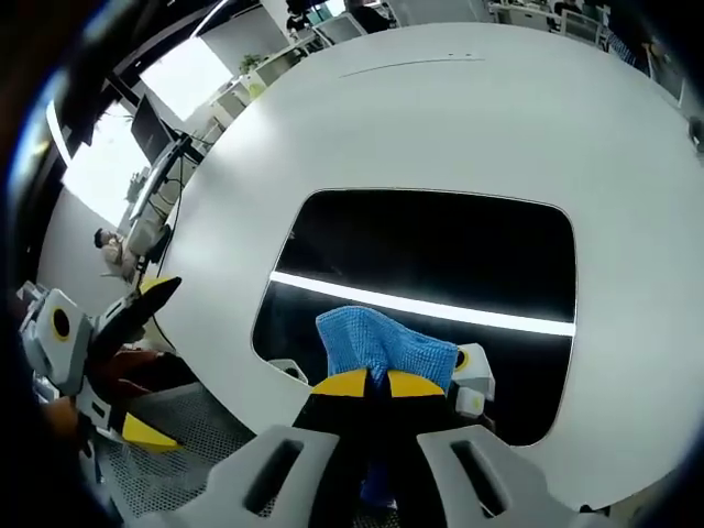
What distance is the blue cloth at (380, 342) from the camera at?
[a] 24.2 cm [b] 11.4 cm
b
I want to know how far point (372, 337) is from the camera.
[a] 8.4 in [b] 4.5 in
b
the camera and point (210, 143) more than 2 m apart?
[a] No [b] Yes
b
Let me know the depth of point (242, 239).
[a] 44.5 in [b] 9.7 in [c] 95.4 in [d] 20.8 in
b
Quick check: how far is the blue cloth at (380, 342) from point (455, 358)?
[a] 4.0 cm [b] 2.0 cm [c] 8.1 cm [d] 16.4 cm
a
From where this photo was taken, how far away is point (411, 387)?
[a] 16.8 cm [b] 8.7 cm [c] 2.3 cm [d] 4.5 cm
b
